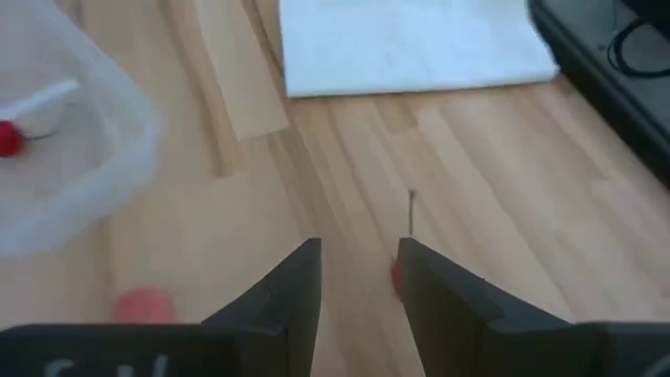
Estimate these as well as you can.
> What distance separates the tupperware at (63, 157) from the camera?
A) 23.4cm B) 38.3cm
A
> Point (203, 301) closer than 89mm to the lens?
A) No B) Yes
A
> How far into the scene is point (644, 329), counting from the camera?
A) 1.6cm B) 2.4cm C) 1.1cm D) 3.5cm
D
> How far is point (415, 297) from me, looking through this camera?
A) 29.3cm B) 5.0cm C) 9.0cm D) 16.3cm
C
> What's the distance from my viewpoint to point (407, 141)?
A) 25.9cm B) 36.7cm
A
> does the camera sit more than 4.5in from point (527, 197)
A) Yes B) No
A
